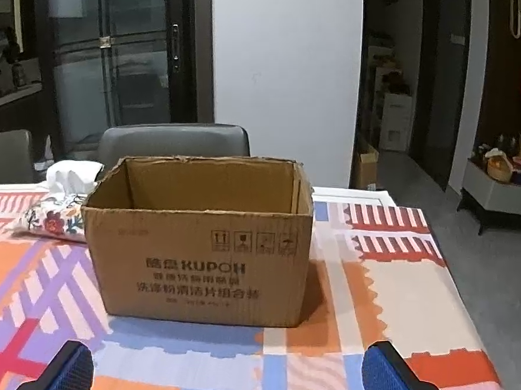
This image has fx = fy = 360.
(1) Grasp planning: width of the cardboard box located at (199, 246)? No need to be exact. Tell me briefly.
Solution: 0.23m or so.
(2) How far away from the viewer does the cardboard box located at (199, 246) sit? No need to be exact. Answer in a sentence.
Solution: That's 0.35m.
